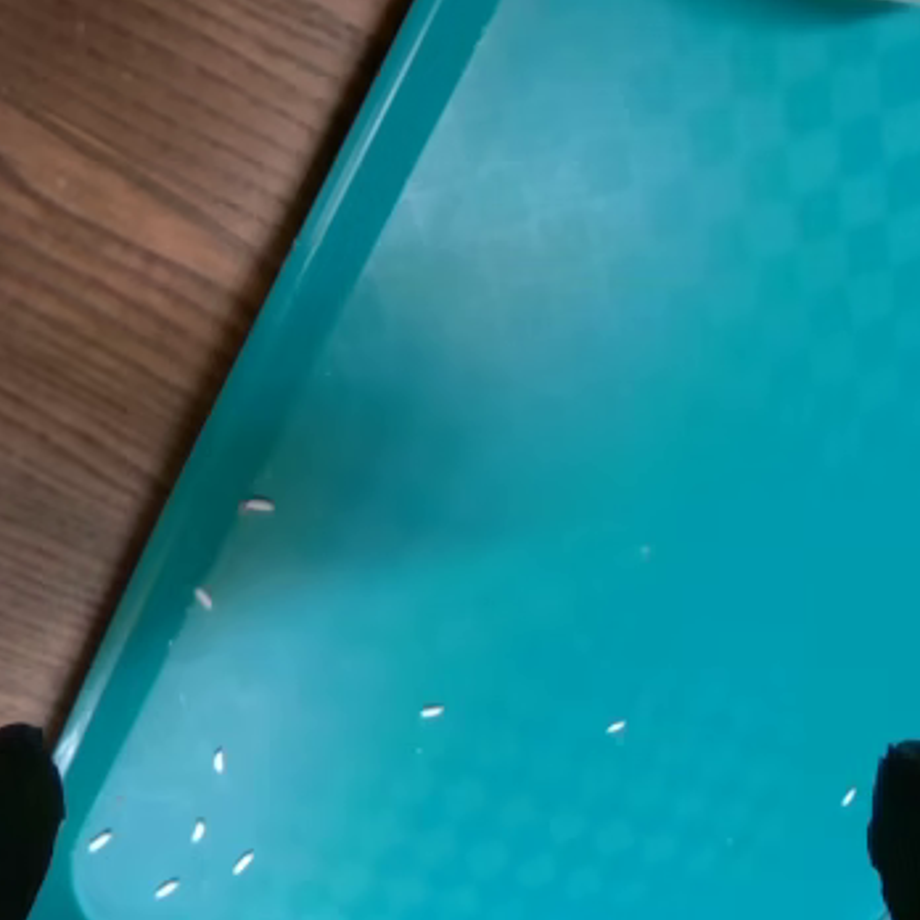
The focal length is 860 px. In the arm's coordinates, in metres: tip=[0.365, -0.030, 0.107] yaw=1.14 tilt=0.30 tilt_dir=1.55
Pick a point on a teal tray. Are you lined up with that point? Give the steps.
Teal tray: at (733, 337)
Going straight down, the gripper lands at: (331, 459)
Error right in the image ≈ 0.100 m
Error up in the image ≈ 0.025 m
Image right, in the arm's axes = (cos(yaw), sin(yaw)) = (cos(1.14), sin(1.14)) = (0.418, 0.909)
Image up, in the arm's axes = (-sin(yaw), cos(yaw)) = (-0.909, 0.418)
Move = error right · image right + error up · image up = 0.100 · (0.418, 0.909) + 0.025 · (-0.909, 0.418) = (0.019, 0.101) m
Target = tip + move = (0.365, -0.030) + (0.019, 0.101) = (0.384, 0.071) m
Length of the move = √(0.019² + 0.101²) = 0.103 m
Lined up (within 0.02 m)? 0.103 ≥ 0.02, so no
